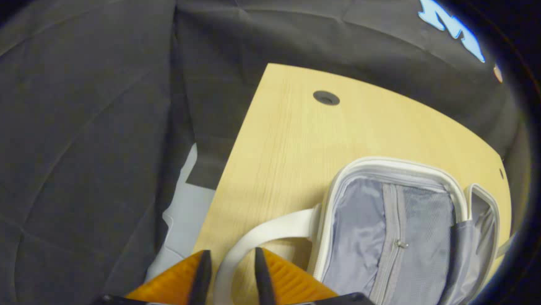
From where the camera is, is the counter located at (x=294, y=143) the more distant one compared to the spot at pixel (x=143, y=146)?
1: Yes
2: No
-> 2
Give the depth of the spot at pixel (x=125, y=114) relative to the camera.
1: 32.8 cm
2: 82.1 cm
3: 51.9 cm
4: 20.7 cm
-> 3
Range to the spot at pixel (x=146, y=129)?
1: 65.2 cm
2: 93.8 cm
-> 1
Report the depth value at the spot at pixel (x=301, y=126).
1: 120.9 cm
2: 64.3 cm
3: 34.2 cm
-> 3
